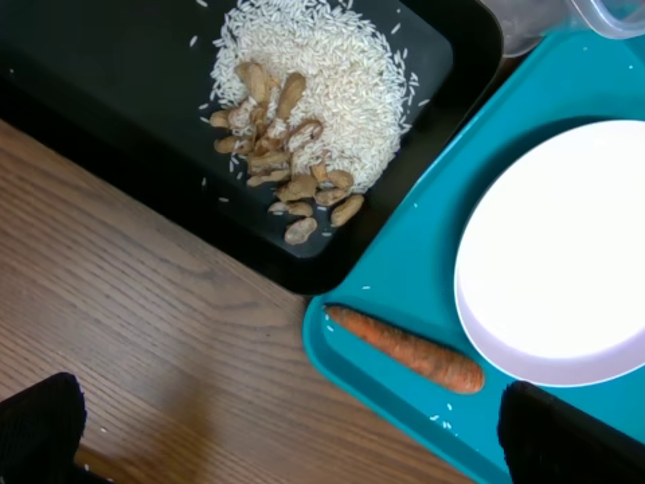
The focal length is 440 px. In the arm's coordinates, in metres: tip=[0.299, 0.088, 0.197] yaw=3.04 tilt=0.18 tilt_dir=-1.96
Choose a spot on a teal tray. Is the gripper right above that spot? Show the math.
Teal tray: at (589, 79)
Going straight down, the gripper lands at: (277, 209)
Gap right in the picture ≈ 0.197 m
Gap up in the picture ≈ 0.082 m
Picture right, in the arm's axes = (cos(yaw), sin(yaw)) = (cos(3.04), sin(3.04)) = (-0.995, 0.101)
Picture up, in the arm's axes = (-sin(yaw), cos(yaw)) = (-0.101, -0.995)
Move = gap right × picture right + gap up × picture up = 0.197 × (-0.995, 0.101) + 0.082 × (-0.101, -0.995) = (-0.204, -0.062) m
Target = tip + move = (0.299, 0.088) + (-0.204, -0.062) = (0.095, 0.026) m
Distance to move = √((-0.204)² + (-0.062)²) = 0.213 m
Lined up (within 0.02 m)? 0.213 ≥ 0.02, so no
